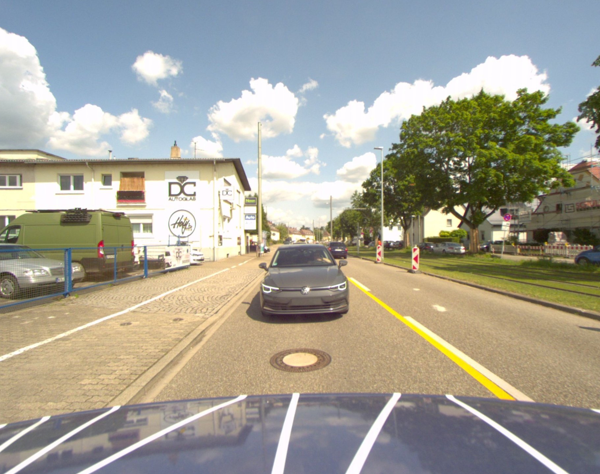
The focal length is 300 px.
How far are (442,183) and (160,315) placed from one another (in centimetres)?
2514

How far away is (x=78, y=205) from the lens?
70.2ft

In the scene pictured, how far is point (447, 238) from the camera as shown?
4749 centimetres

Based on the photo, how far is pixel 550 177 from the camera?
924 inches

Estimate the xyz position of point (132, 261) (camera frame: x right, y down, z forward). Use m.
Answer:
(-6.80, 0.98, 11.95)

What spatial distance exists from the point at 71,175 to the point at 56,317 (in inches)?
788

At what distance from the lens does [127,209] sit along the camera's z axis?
21403 millimetres

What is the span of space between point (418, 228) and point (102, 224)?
6587cm

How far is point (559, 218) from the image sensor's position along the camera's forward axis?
3394cm

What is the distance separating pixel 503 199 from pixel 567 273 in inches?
760

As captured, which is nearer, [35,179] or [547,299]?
[547,299]

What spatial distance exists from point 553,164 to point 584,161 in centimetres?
1304

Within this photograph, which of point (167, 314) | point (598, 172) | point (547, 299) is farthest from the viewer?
point (598, 172)

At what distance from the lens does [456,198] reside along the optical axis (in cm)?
2614

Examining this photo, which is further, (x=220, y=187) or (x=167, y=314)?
(x=220, y=187)

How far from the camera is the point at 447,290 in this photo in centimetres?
963

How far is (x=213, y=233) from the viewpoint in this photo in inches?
845

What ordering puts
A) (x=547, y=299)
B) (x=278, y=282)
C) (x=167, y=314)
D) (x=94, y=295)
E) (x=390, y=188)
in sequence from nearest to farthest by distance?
(x=278, y=282) < (x=167, y=314) < (x=547, y=299) < (x=94, y=295) < (x=390, y=188)

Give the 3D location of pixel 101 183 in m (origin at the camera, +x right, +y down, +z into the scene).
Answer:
(-14.38, -3.88, 21.55)

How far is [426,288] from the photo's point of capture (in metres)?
9.91

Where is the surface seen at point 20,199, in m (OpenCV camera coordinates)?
(-20.22, -2.70, 21.40)

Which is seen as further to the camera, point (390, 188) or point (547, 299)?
point (390, 188)

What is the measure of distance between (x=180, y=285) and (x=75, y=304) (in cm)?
341
